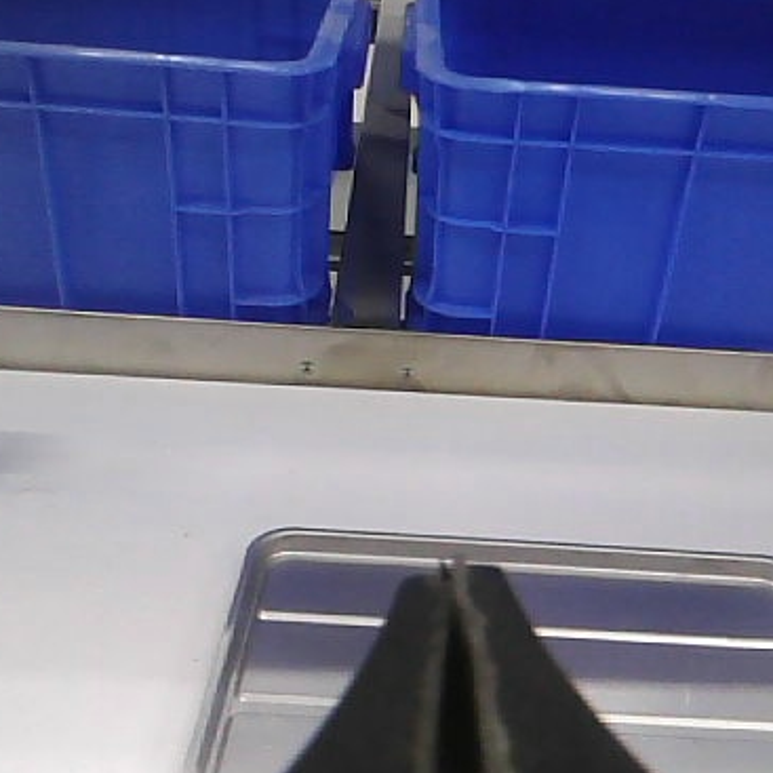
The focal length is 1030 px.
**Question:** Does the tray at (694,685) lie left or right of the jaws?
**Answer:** right

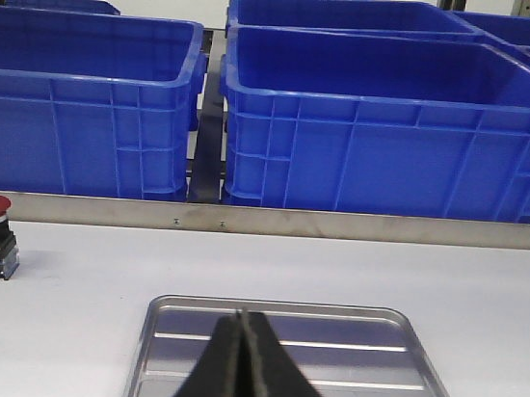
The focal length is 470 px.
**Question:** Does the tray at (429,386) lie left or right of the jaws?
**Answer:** right

